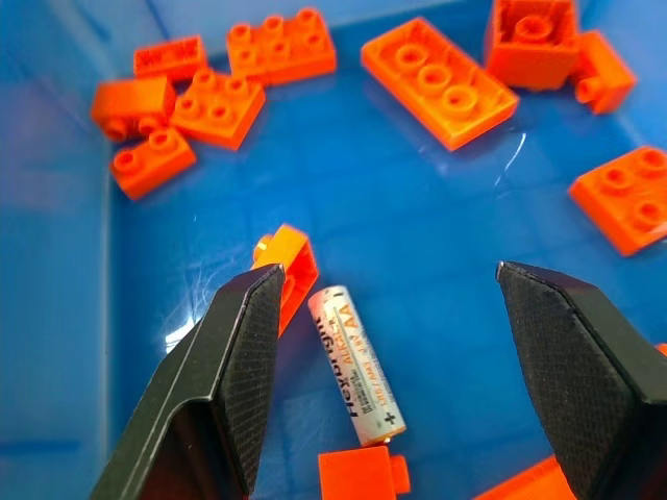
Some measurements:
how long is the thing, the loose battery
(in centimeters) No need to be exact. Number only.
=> 5
